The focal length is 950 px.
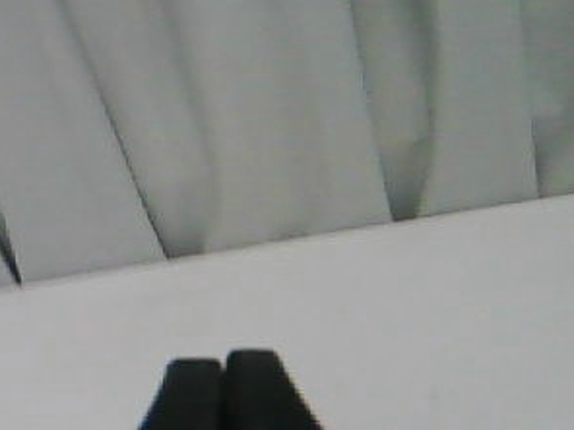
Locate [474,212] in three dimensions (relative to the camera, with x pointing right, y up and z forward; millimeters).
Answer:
(134, 2, 688)

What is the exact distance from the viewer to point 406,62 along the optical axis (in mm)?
633

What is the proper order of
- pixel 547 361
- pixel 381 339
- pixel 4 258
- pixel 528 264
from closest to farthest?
pixel 547 361
pixel 381 339
pixel 528 264
pixel 4 258

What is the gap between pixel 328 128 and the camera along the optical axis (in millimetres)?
650

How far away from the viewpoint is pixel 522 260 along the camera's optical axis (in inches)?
24.12

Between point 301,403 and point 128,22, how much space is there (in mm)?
543

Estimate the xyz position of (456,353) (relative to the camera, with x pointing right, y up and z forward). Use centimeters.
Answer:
(9.3, -7.6, 53.1)

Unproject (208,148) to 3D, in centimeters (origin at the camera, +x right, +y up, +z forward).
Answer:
(-5.5, 4.7, 65.9)

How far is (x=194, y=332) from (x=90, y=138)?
0.16 meters

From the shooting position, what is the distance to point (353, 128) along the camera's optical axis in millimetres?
650

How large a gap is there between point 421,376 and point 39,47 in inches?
12.70

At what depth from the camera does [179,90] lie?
0.64 meters

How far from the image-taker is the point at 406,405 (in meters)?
0.50

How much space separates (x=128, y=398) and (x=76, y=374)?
0.05m

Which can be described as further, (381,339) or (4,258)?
(4,258)

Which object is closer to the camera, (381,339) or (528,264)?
(381,339)

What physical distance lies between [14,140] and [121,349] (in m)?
0.17

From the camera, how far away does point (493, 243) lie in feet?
2.10

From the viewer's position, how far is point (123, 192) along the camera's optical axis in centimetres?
67.4

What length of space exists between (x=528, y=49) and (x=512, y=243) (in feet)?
0.42

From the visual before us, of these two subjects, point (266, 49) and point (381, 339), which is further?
point (266, 49)

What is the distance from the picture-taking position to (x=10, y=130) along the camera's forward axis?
25.30 inches

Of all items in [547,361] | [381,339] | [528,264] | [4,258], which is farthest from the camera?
[4,258]
